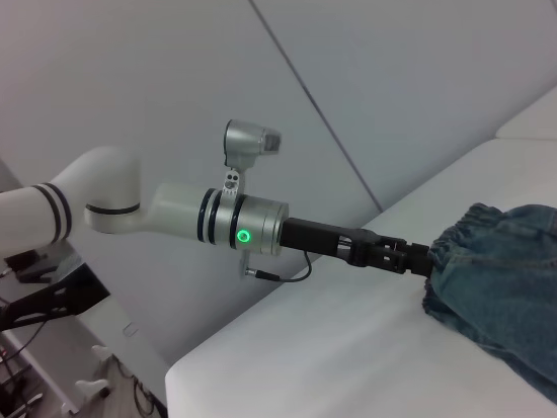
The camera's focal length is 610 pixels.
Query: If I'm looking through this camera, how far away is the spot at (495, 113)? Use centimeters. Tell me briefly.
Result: Relative to the camera, the spot at (495, 113) sits at a depth of 88.4 cm.
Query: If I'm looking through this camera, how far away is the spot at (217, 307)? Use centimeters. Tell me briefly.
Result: Relative to the camera, the spot at (217, 307) sits at a depth of 85.5 cm.
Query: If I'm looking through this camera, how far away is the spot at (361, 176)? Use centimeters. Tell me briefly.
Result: Relative to the camera, the spot at (361, 176) sits at a depth of 85.6 cm.
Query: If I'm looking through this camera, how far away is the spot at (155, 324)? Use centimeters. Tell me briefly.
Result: Relative to the camera, the spot at (155, 324) sits at a depth of 84.4 cm.
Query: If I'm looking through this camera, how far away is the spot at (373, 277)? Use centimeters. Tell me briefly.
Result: Relative to the camera, the spot at (373, 277) sits at a depth of 70.6 cm.
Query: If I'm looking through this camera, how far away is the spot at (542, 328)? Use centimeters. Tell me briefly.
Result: Relative to the camera, the spot at (542, 328) sits at a depth of 44.7 cm.
